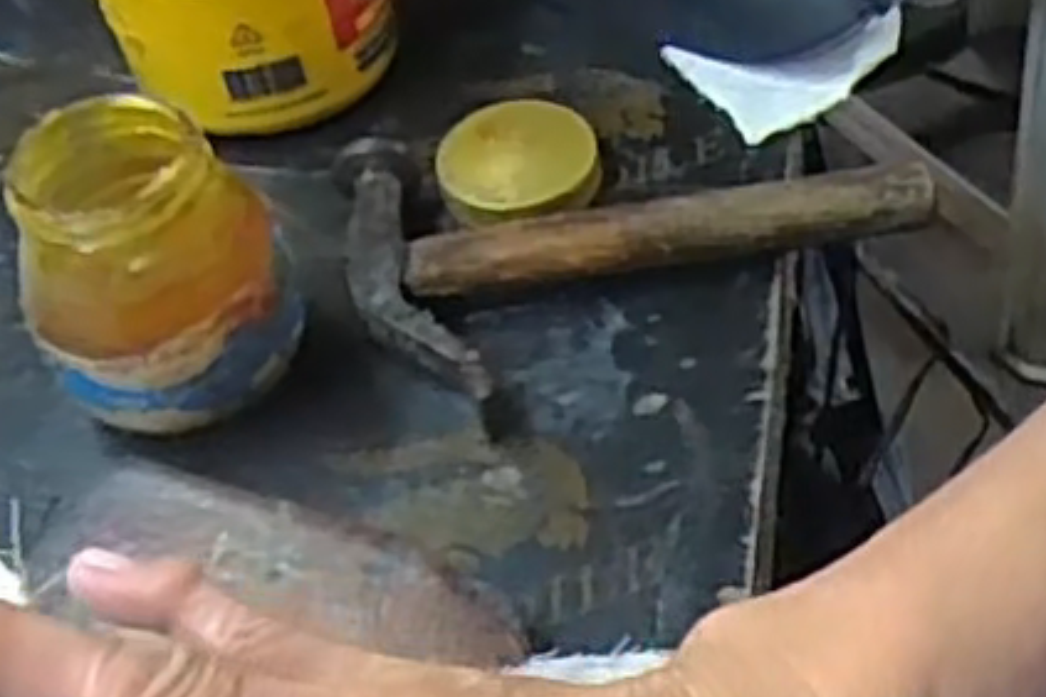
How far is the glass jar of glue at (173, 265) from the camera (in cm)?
42.0
